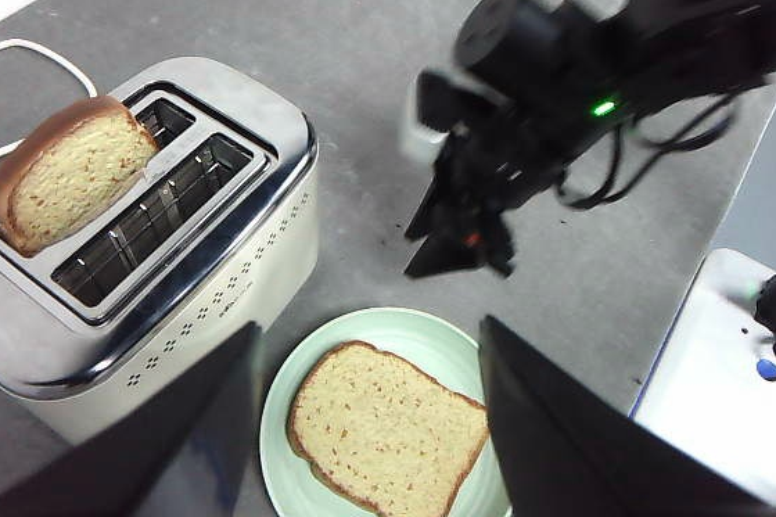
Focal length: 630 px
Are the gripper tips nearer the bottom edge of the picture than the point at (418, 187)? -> Yep
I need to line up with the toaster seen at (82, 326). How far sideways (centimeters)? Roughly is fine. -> left: 16
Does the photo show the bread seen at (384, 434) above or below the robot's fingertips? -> Below
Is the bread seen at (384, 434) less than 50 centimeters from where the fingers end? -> Yep
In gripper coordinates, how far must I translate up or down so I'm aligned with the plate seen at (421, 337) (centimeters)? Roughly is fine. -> down: 25
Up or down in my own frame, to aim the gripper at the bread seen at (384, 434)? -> down
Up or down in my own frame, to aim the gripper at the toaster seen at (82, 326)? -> down
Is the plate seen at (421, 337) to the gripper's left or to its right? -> right
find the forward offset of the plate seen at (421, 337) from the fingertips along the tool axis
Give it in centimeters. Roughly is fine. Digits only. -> 37
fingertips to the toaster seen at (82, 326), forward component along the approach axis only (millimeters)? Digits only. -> 195
